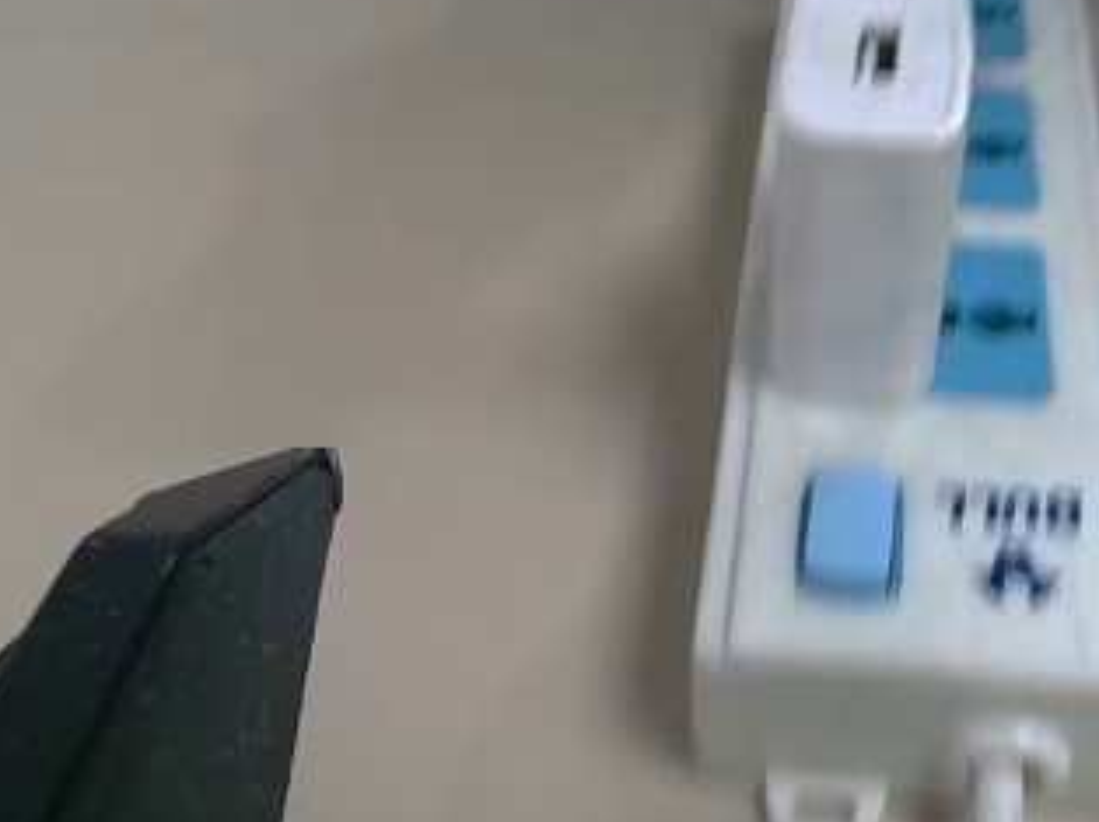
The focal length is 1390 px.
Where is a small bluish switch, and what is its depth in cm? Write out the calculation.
Location: (845, 536)
Opposite edges: (799, 533), (901, 533)
Size in pixels = 901 - 799 = 102 px
Physical size ≈ 1.1 cm
Depth = focal length · physical size / size in pixels = 1390 · 1.1 / 102 = 15.0 cm
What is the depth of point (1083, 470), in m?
0.162
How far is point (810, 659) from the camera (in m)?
0.149
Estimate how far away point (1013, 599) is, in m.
0.152
